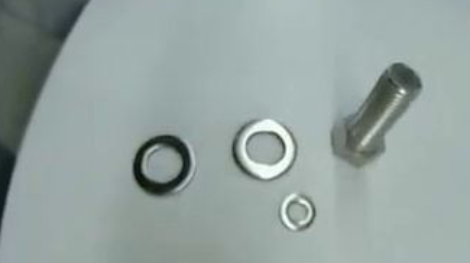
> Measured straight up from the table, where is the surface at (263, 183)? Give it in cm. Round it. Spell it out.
zero centimetres
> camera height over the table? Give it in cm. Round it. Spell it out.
sixteen centimetres
